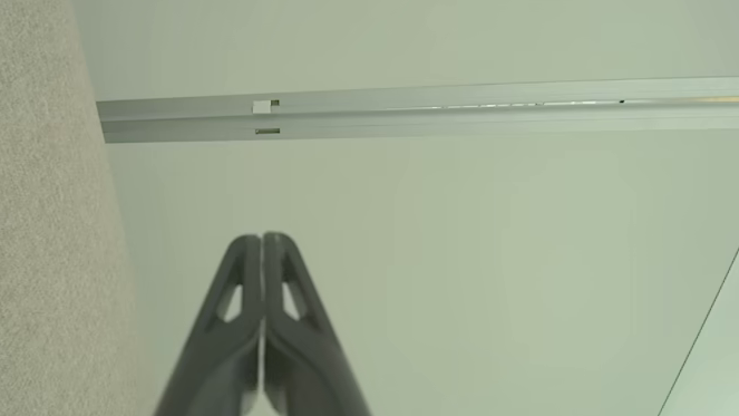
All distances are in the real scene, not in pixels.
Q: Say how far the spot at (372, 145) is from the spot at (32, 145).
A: Approximately 54.7 cm
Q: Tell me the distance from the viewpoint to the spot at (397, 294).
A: Approximately 90.9 cm
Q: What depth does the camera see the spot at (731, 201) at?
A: Approximately 89.4 cm
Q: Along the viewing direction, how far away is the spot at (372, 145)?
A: Approximately 78.1 cm
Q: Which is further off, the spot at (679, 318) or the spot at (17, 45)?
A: The spot at (679, 318)
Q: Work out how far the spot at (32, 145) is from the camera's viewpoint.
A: Approximately 27.1 cm
